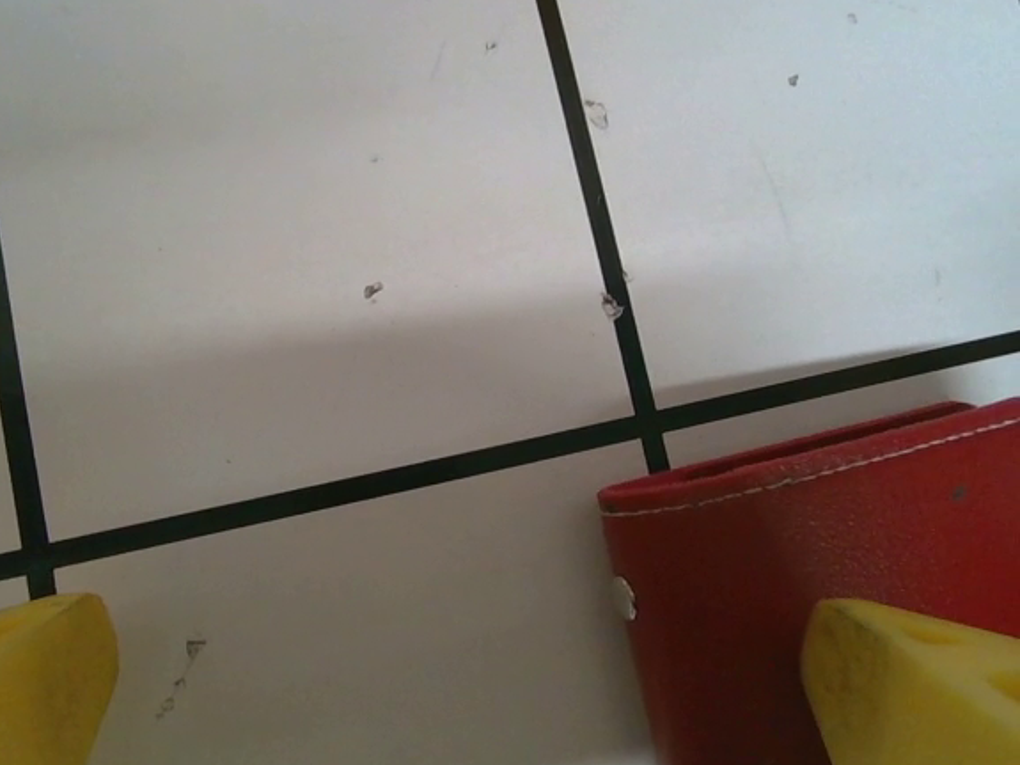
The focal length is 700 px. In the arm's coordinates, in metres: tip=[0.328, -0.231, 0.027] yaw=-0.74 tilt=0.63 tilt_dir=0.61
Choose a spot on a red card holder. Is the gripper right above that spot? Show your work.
Red card holder: at (896, 510)
Spot straight below the gripper: (440, 607)
Gap right in the picture: about 0.065 m
Gap up in the picture: about 0.016 m
Picture right, in the arm's axes = (cos(yaw), sin(yaw)) = (cos(-0.74), sin(-0.74)) = (0.738, -0.674)
Picture up, in the arm's axes = (-sin(yaw), cos(yaw)) = (0.674, 0.738)
Move = gap right * picture right + gap up * picture up = 0.065 * (0.738, -0.674) + 0.016 * (0.674, 0.738) = (0.059, -0.032) m
Goal = tip + move = (0.328, -0.231) + (0.059, -0.032) = (0.387, -0.263) m
Distance to move = sqrt(0.059^2 + (-0.032)^2) = 0.067 m
Lined up (within 0.02 m)? 0.067 >= 0.02, so no
